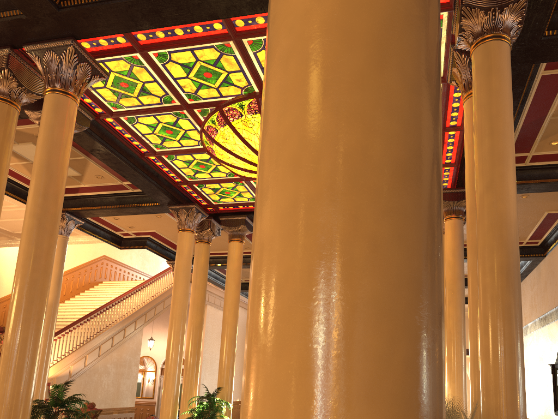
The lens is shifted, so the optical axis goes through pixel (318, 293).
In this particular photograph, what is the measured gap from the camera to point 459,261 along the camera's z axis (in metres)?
8.83

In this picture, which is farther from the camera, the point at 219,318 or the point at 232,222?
the point at 219,318

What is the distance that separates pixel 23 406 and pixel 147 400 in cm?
1740

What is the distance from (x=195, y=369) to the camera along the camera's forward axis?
1044 cm

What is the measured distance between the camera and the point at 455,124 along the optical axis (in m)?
7.36

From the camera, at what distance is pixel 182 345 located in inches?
385

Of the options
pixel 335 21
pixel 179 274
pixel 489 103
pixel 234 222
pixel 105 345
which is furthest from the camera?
pixel 105 345

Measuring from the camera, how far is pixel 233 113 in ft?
22.7

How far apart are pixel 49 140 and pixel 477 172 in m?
4.60

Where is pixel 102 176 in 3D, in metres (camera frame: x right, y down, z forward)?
(-4.36, -2.38, 9.60)

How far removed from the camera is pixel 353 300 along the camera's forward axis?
2.28 feet

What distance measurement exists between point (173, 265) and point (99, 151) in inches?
278

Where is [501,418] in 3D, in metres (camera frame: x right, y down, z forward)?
(1.48, 0.99, 3.76)

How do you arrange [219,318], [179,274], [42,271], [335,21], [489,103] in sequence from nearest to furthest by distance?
1. [335,21]
2. [489,103]
3. [42,271]
4. [179,274]
5. [219,318]

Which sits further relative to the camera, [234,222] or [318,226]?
[234,222]

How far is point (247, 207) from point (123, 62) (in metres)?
5.05

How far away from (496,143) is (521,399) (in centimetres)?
221

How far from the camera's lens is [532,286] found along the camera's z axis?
48.7ft

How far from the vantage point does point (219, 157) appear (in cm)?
806

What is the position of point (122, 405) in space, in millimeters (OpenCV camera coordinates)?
(-6219, 3596, 15356)

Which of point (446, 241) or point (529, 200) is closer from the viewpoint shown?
point (446, 241)

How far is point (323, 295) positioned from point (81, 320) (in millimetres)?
14313

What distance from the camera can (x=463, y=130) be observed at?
7413mm
